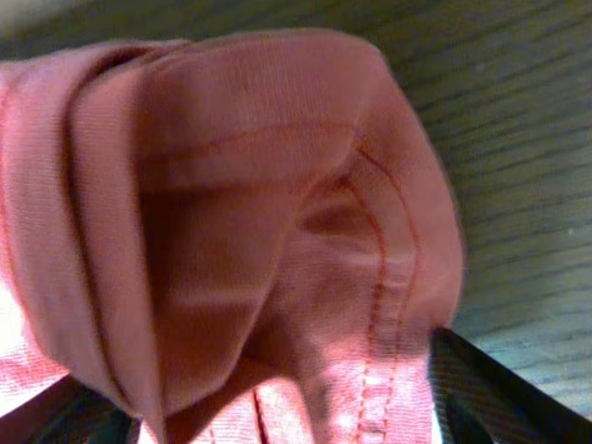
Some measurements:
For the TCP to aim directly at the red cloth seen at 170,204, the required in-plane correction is 2.0 cm to the left and 4.3 cm up.
